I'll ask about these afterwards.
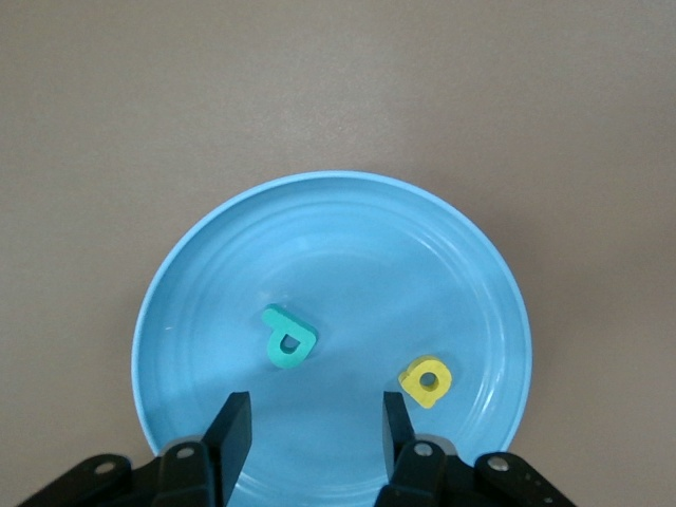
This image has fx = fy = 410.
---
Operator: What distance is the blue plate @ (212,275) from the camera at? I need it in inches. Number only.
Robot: 8.2
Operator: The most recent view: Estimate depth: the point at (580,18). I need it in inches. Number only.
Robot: 8.3
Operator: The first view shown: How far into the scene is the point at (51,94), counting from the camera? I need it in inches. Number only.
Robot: 7.8
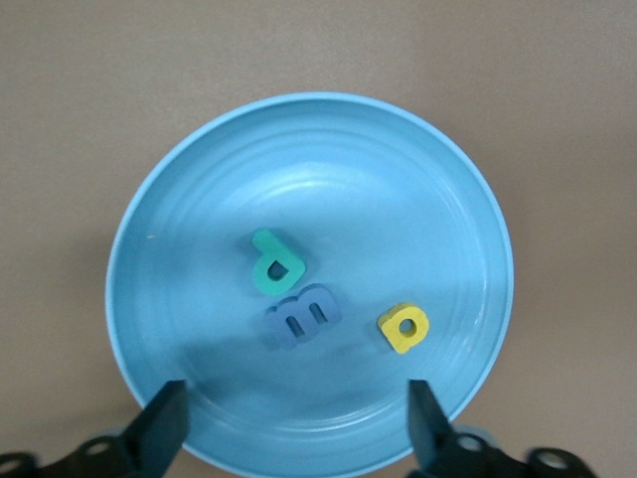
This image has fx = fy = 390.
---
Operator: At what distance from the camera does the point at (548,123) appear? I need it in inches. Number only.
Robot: 8.4
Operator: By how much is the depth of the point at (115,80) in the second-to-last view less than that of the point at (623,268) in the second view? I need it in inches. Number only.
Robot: 1.6
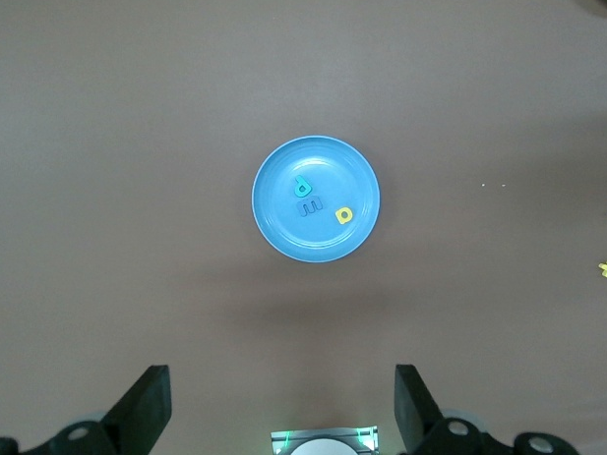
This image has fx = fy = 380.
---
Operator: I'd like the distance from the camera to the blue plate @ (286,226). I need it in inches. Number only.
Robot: 24.2
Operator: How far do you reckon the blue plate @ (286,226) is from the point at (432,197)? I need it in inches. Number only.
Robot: 9.4
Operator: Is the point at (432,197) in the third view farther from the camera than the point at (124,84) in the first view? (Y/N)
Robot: Y
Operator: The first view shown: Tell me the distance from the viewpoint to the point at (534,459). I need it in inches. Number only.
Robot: 9.6
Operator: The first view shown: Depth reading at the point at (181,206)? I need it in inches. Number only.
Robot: 8.3
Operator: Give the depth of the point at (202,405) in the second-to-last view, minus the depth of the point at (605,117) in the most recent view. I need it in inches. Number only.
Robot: -15.0
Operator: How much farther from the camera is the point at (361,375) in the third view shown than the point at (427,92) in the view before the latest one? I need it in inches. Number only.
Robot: 18.3
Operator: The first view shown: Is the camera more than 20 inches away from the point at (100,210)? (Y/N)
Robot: N
